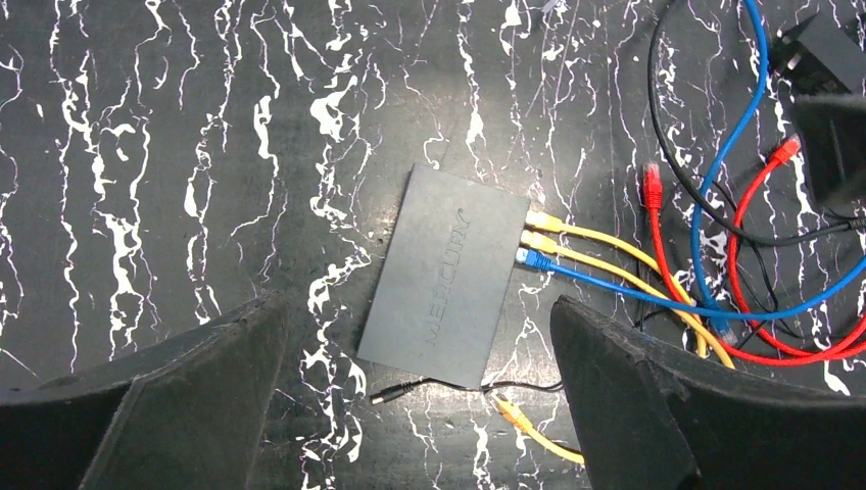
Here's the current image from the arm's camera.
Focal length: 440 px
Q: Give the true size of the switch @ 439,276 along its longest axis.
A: about 15.6 cm
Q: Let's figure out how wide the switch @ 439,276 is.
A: about 9.8 cm
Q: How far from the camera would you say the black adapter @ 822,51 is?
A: about 39.3 cm
